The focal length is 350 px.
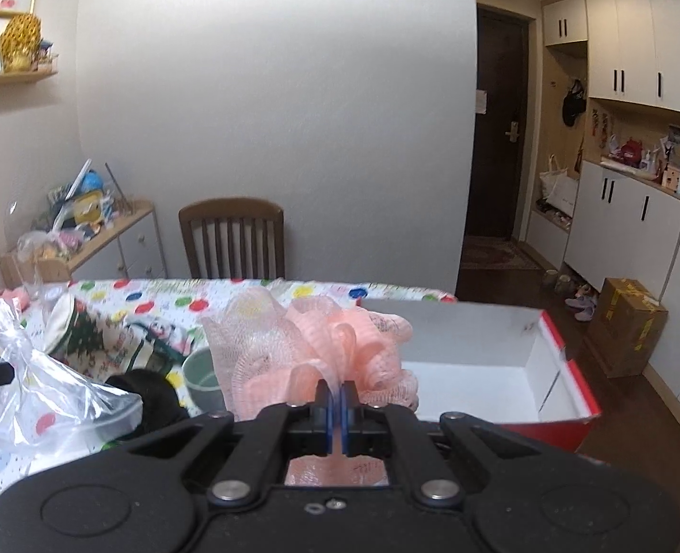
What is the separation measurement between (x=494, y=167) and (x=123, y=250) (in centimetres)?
285.7

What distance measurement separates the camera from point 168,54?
3.459 feet

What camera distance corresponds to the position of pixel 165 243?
4.604ft

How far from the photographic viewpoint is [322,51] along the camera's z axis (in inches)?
43.20

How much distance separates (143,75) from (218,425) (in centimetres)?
150.6

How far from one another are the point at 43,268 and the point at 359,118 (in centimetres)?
116.2

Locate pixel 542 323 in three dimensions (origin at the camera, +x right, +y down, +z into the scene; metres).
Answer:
(0.289, 0.062, 0.444)

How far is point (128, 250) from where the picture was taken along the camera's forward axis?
1.121 metres

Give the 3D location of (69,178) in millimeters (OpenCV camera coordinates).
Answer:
(-1115, -434, 1116)

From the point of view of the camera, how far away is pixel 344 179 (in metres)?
1.317

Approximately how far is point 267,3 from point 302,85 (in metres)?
0.374

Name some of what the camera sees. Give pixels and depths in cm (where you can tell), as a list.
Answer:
- open red box [487, 361]: 50.1 cm
- Christmas-print pouch [83, 332]: 35.8 cm
- cardboard box [631, 327]: 127.5 cm
- pink mesh bath pouf [316, 347]
- wooden chair [232, 242]: 138.2 cm
- black face mask [150, 389]: 32.8 cm

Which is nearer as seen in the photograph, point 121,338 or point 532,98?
point 121,338

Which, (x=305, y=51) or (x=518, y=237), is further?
(x=518, y=237)

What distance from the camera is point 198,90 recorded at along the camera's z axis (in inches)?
44.80

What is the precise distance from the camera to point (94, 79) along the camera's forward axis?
3.453 feet

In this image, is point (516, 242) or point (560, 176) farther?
point (516, 242)

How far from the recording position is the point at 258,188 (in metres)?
1.322
